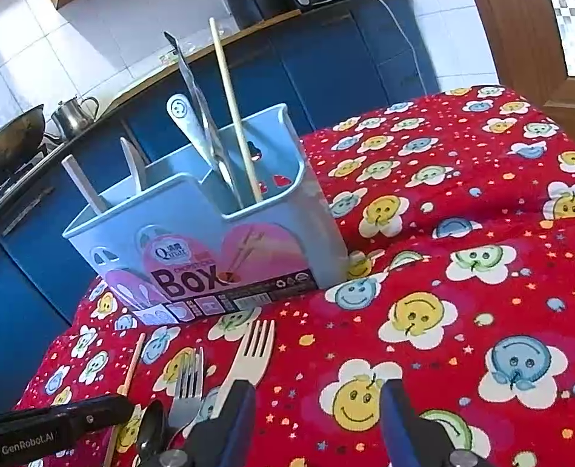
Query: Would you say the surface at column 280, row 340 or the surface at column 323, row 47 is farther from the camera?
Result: The surface at column 323, row 47.
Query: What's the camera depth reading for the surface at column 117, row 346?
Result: 29.9cm.
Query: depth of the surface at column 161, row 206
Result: 21.5cm.
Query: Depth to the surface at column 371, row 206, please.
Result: 28.0cm.
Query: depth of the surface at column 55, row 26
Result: 98.8cm.
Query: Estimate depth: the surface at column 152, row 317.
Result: 29.0cm.
